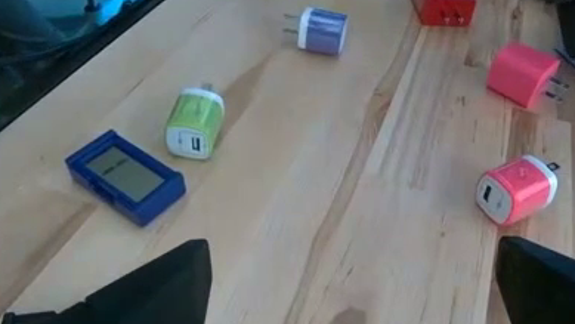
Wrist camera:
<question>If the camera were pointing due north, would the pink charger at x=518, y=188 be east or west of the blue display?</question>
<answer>east</answer>
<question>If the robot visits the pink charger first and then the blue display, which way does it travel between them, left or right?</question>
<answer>left</answer>
